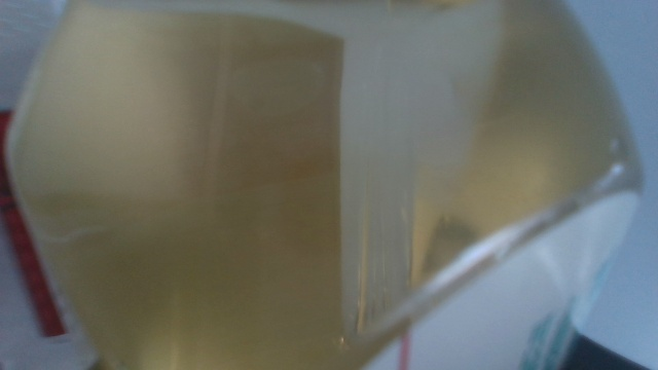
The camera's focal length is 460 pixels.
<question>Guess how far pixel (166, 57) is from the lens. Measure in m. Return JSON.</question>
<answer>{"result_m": 0.313}</answer>
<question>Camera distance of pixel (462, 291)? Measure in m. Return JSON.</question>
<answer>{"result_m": 0.111}</answer>
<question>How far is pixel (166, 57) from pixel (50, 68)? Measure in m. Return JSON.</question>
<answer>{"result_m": 0.068}</answer>
